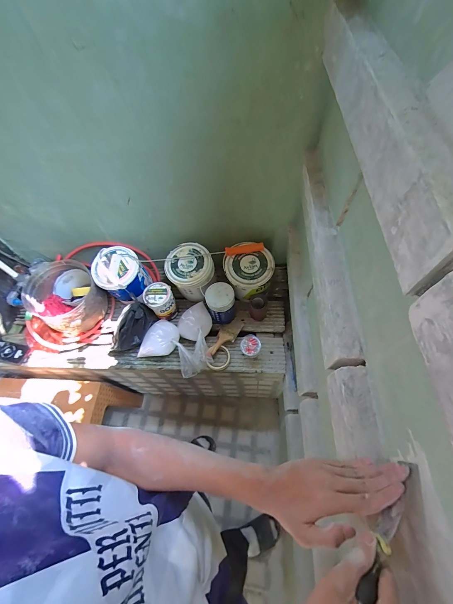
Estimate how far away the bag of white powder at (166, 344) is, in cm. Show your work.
Edges: (143, 339), (206, 367)
Physical span ≈ 26.0 cm
Span in the image = √((206 - 143)² + (367 - 339)²) = 69 px
Focal length ≈ 260 px
Depth = focal length × physical span / span in the image = 260 × 26.0 / 69 = 98.0 cm
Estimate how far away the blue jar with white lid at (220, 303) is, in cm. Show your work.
Edges: (220, 282), (220, 325)
Physical span ≈ 17.1 cm
Span in the image = 325 - 282 = 43 px
Depth = focal length × physical span / span in the image = 260 × 17.1 / 43 = 103.4 cm
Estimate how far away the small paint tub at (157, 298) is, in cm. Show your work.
Edges: (160, 281), (160, 319)
Physical span ≈ 15.3 cm
Span in the image = 319 - 281 = 38 px
Depth = focal length × physical span / span in the image = 260 × 15.3 / 38 = 104.7 cm
